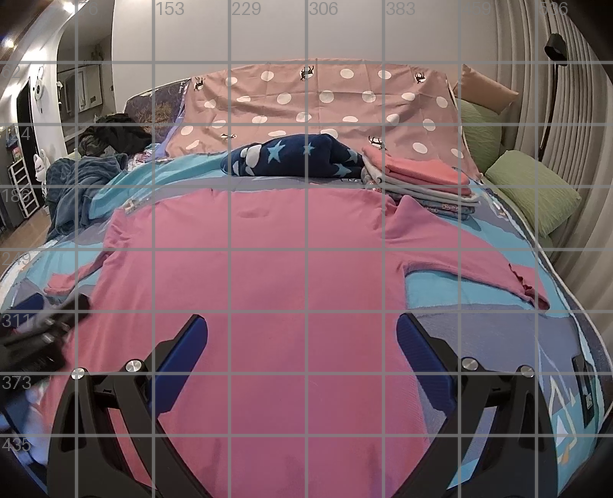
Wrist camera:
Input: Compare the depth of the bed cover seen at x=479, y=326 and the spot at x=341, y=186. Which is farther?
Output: The spot at x=341, y=186
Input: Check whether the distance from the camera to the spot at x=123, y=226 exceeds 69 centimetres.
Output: No
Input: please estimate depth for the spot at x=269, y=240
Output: 29.6 centimetres
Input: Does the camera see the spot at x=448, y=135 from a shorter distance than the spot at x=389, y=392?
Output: No
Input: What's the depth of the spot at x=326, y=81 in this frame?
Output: 93.4 centimetres
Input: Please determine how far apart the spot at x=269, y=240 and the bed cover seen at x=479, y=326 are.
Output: 27.1 centimetres
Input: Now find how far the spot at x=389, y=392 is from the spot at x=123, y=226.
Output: 45.0 centimetres
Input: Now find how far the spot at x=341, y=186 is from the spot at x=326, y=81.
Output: 86.0 centimetres
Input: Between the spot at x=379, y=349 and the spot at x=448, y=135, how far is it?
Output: 112.6 centimetres
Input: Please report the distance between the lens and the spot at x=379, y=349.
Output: 17.9 centimetres
